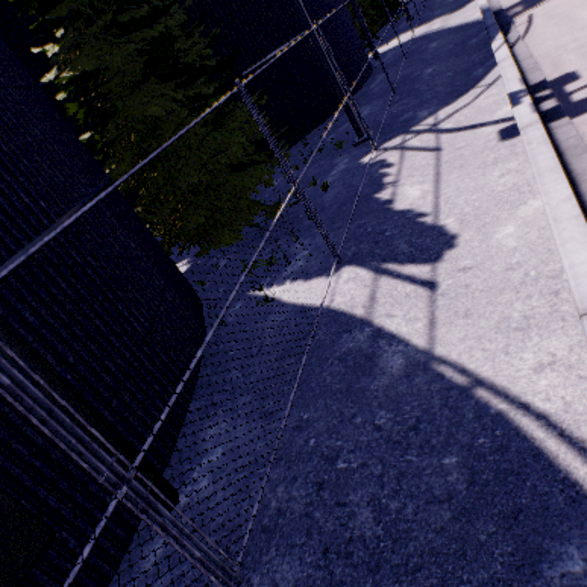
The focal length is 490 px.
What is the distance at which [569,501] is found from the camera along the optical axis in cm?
355

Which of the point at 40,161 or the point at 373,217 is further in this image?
the point at 373,217

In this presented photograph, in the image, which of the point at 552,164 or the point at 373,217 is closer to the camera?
the point at 552,164

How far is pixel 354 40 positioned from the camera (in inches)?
833

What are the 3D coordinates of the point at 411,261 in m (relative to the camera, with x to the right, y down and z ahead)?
(1.79, -0.47, 7.41)

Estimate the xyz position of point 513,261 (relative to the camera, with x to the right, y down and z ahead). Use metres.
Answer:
(2.80, -0.39, 6.25)

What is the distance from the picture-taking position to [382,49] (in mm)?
26730

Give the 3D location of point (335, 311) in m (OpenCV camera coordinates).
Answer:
(0.60, 0.27, 6.91)

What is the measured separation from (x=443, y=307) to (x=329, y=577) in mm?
3598

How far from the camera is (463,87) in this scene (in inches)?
536

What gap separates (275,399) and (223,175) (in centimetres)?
644

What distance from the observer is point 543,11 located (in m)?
15.1

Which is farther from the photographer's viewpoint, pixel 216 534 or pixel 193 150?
pixel 193 150

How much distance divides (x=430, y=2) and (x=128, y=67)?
1170 inches

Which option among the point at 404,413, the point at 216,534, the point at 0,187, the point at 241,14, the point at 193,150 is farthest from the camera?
the point at 241,14

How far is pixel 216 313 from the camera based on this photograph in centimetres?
923

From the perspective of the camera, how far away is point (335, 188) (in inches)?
453

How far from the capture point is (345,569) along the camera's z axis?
151 inches

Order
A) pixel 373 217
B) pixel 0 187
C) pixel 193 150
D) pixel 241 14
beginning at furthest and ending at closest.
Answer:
pixel 241 14 → pixel 193 150 → pixel 373 217 → pixel 0 187

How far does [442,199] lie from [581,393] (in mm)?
5248

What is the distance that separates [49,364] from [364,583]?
12.4 feet

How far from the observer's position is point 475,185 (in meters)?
8.55

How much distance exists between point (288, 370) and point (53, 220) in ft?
11.5
